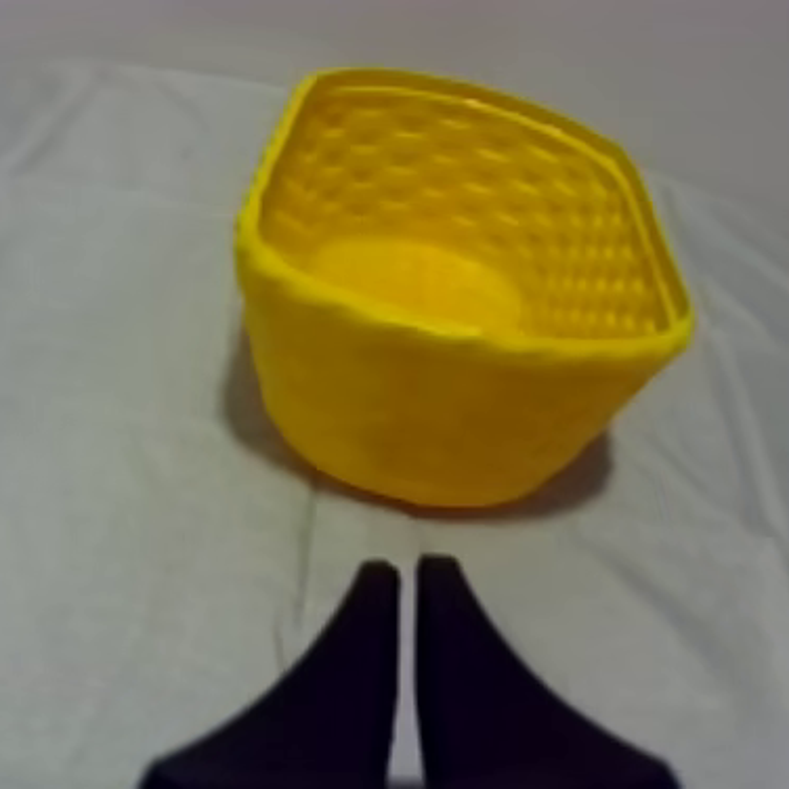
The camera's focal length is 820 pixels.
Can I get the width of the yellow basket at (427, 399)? Approximately 0.163 m
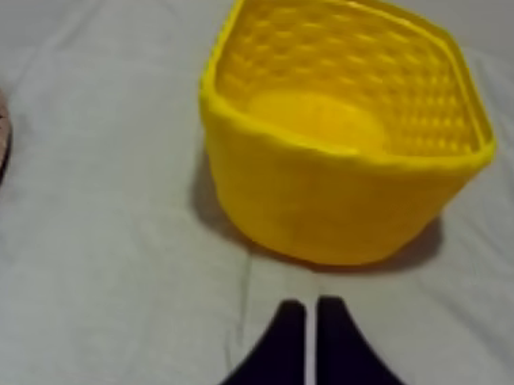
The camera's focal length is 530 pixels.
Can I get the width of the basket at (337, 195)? Approximately 0.162 m
